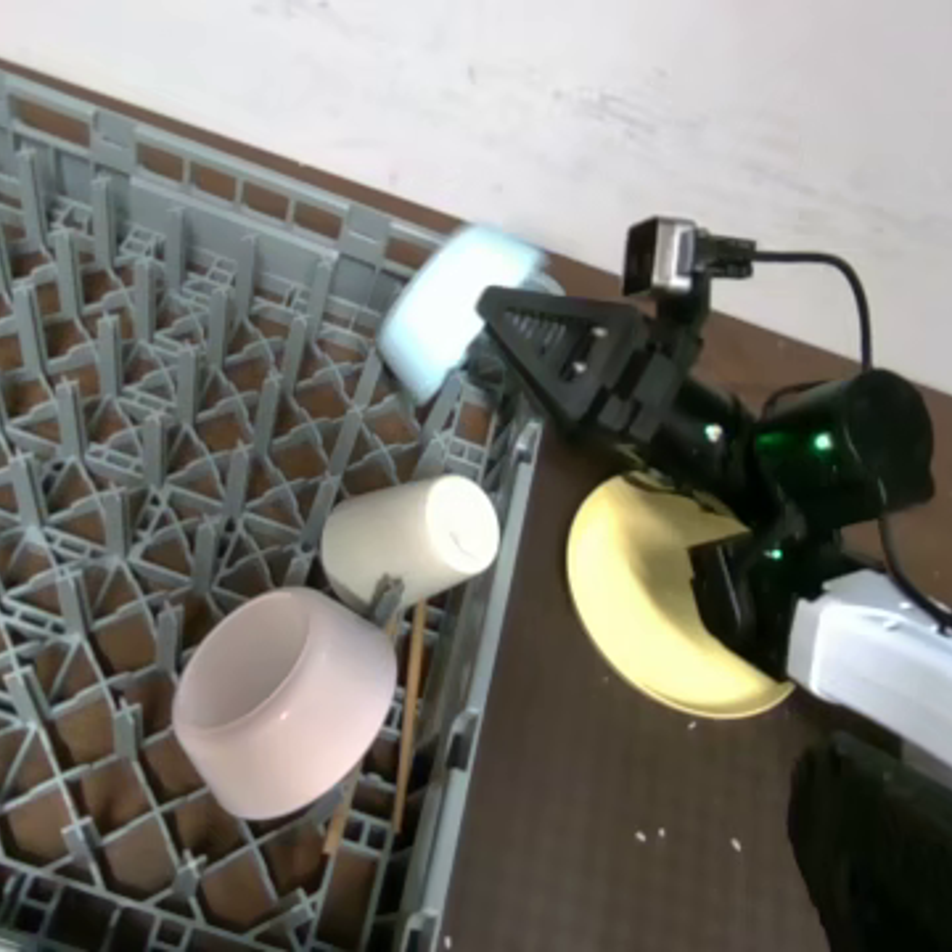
<question>How wide must the gripper open to fit around the cup seen at [284, 691] (cm)?</question>
<answer>10.7 cm</answer>
<question>What distance separates the cup seen at [284, 691] from the grey dish rack seen at [14, 445] (cm)?</question>
<answer>27.4 cm</answer>
<question>Say the depth of the grey dish rack. (in cm)</question>
<answer>55.1 cm</answer>
